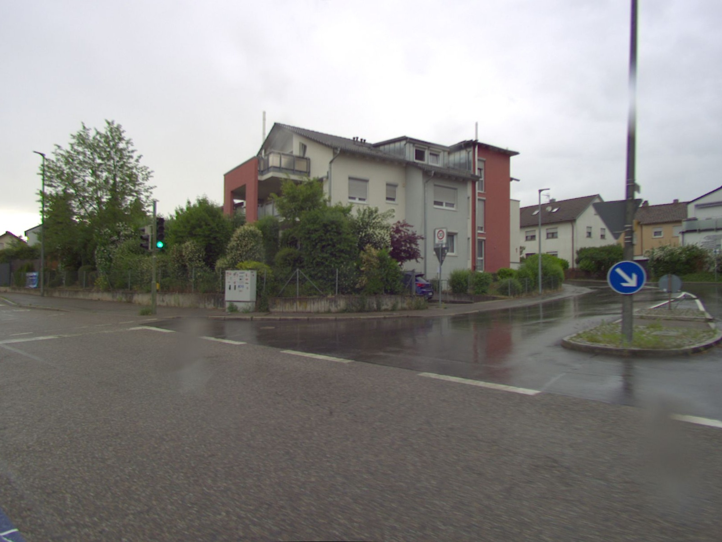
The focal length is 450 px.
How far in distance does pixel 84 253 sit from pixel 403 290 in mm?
19104

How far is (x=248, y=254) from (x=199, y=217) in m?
3.12

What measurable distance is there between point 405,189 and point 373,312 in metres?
13.1

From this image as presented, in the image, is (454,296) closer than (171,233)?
No

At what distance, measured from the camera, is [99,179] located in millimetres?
27712

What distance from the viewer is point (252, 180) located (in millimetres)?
26442

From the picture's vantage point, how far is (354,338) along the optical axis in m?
16.8

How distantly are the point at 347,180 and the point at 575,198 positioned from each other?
42624 mm

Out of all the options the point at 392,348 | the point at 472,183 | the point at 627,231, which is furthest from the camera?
the point at 627,231

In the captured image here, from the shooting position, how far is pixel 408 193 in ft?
91.4

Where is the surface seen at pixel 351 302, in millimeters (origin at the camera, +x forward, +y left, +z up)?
(16507, 359, -1114)

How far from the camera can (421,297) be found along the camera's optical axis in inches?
718

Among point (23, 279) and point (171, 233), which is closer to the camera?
point (171, 233)

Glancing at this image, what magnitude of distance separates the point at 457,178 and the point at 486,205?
5124 mm

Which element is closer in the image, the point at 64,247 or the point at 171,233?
the point at 171,233

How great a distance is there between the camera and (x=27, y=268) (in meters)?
29.1

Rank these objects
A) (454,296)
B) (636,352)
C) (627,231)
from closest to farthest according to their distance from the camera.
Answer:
(636,352) < (454,296) < (627,231)

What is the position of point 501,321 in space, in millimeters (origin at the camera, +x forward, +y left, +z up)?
(24946, -7523, -2632)

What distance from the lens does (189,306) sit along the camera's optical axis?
17548mm

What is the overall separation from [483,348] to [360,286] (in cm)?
1798

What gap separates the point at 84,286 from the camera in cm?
2390

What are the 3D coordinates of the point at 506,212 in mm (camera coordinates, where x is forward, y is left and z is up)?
(33931, -10628, 4135)

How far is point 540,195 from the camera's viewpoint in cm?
2742
